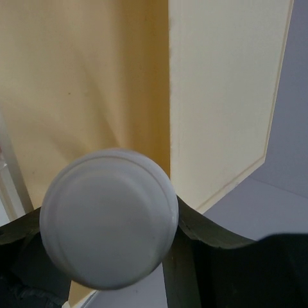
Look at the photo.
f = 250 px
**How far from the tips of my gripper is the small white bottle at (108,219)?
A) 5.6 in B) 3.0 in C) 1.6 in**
B

